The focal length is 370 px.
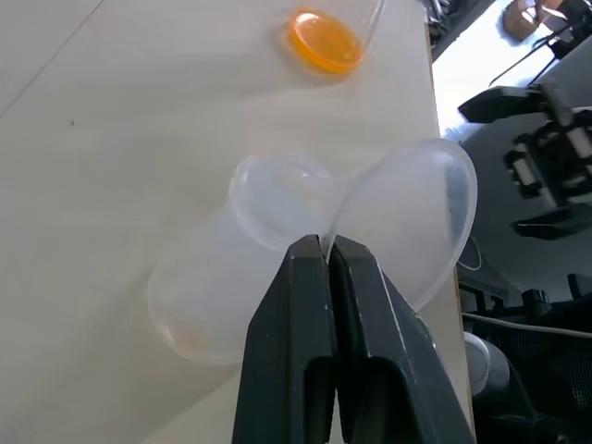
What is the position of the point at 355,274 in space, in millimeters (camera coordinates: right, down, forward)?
(12, 10, 72)

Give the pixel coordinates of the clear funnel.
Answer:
[412, 217]

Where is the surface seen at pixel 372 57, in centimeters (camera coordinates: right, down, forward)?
(9.0, -19.4, 42.7)

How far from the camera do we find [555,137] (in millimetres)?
241

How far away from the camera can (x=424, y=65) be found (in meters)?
0.467

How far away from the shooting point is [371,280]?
0.071m

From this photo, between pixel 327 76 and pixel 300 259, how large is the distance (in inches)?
13.74

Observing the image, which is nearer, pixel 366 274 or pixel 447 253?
pixel 366 274

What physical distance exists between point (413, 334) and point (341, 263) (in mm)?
20

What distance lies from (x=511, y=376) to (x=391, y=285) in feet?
1.561

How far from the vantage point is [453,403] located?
5.8 cm

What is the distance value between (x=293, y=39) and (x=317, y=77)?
0.154 feet

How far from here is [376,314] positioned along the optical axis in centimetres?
6.3

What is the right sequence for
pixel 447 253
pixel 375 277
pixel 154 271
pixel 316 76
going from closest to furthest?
pixel 375 277
pixel 447 253
pixel 154 271
pixel 316 76

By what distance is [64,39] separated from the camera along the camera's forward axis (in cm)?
27.6

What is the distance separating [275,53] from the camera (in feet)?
1.208

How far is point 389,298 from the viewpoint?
68 millimetres
